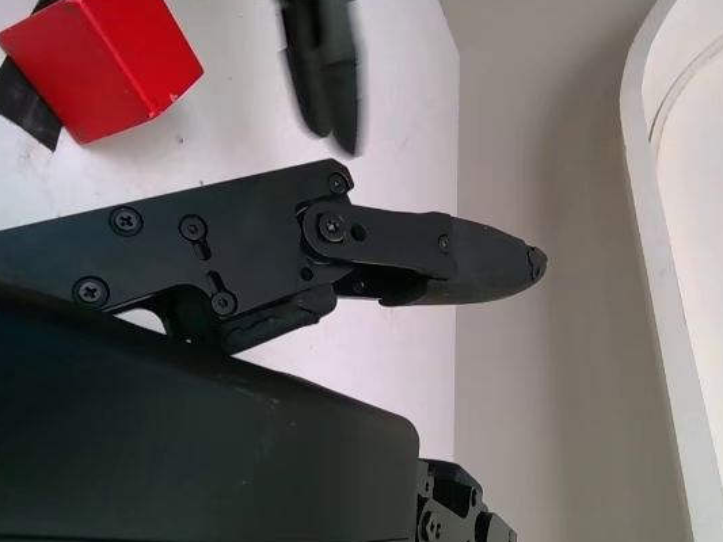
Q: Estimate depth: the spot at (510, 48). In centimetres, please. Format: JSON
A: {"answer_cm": 110.1}
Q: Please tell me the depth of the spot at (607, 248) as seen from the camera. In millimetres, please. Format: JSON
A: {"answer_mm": 834}
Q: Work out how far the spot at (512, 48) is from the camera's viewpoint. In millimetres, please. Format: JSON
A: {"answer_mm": 1101}
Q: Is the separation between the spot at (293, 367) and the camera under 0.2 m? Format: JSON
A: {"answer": false}
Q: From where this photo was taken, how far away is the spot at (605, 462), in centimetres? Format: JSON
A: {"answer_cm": 70.3}
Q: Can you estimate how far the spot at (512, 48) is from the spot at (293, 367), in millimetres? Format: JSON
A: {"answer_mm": 963}
